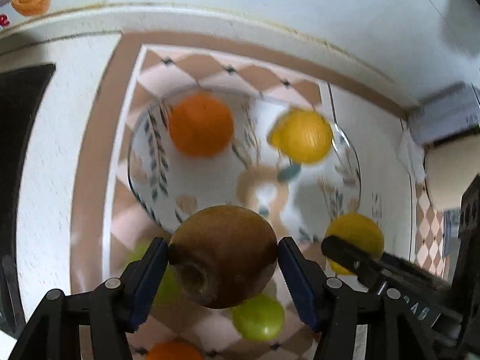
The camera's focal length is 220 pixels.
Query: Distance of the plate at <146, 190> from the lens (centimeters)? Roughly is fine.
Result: 20
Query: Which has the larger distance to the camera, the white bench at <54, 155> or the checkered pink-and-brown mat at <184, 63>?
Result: checkered pink-and-brown mat
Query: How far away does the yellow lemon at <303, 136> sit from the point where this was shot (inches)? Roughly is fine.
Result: 8
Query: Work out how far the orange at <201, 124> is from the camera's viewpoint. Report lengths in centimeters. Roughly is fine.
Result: 18
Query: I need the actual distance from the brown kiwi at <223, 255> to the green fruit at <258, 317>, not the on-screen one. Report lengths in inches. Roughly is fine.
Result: 5
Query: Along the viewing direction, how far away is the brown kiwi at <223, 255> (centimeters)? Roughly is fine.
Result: 10
